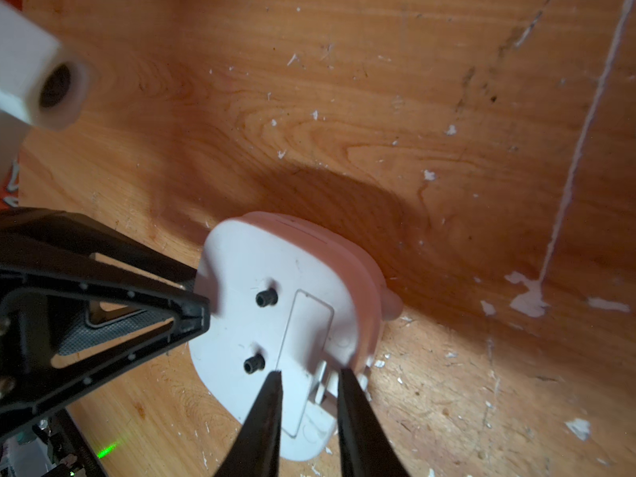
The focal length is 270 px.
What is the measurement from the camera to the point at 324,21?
134 millimetres

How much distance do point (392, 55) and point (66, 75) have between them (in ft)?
0.435

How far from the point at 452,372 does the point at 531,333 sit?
3.4 cm

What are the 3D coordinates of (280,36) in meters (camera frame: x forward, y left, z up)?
(0.147, 0.021, 0.105)

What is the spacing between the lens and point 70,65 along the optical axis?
95 mm

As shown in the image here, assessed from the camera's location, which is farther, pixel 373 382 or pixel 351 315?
pixel 373 382

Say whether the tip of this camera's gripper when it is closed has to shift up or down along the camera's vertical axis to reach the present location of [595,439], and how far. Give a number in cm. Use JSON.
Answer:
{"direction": "down", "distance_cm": 1.8}

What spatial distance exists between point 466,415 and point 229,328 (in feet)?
0.367

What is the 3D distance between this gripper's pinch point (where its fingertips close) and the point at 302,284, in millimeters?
34

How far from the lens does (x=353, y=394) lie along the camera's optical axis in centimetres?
8.1

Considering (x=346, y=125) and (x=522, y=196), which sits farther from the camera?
(x=346, y=125)

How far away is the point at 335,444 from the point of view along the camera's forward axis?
0.493 feet

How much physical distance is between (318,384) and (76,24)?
0.384 metres

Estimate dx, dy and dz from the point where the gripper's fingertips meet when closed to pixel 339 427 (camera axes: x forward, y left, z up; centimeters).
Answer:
(-1.0, -0.9, -0.7)

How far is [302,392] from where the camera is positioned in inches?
4.29

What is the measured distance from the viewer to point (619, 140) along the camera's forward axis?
90 millimetres

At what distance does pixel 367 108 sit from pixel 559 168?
0.078 meters

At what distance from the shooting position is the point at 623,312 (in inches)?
3.66

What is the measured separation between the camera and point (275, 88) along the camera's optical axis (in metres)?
0.151

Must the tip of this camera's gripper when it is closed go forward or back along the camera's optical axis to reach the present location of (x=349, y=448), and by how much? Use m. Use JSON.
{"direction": "back", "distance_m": 0.022}

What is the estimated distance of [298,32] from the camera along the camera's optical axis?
0.465 ft

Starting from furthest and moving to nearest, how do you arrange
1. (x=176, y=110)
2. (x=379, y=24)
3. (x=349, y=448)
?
1. (x=176, y=110)
2. (x=379, y=24)
3. (x=349, y=448)

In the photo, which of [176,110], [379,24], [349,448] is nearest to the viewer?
[349,448]

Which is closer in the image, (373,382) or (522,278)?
(522,278)

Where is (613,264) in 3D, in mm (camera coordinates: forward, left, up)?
(93, -100, -8)

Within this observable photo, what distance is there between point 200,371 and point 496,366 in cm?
14.2

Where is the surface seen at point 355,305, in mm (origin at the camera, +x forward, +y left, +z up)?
(101, -14, -23)
